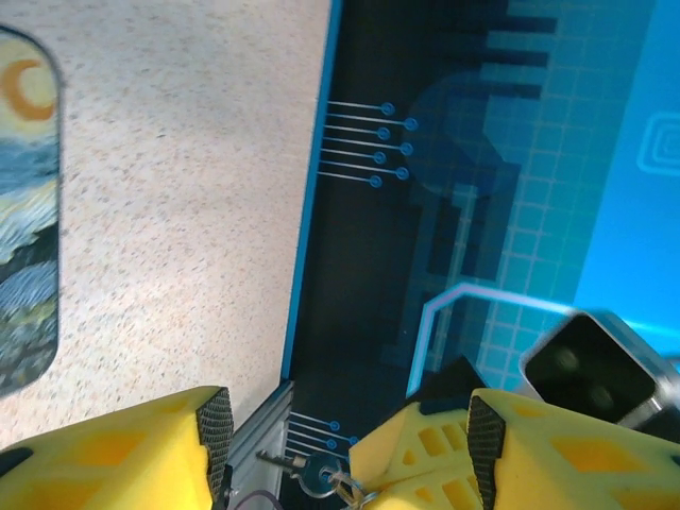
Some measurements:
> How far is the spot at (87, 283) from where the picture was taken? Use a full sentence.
The range from the camera to the spot at (87, 283) is 26.8 cm.
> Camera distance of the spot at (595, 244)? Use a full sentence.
The range from the camera to the spot at (595, 244) is 57.2 cm.
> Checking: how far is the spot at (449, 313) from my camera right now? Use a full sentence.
Measured from the camera, the spot at (449, 313) is 64.2 cm away.
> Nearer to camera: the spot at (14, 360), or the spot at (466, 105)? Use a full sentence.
Of the spot at (466, 105) and the spot at (14, 360), the one nearer the lens is the spot at (14, 360).
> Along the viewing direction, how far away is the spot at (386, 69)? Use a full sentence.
The estimated depth of the spot at (386, 69) from the camera is 62.0 cm.
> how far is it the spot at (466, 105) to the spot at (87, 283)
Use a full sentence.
As the crow flies, the spot at (466, 105) to the spot at (87, 283) is 53.2 cm.
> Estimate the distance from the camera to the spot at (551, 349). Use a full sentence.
The range from the camera to the spot at (551, 349) is 17.4 cm.
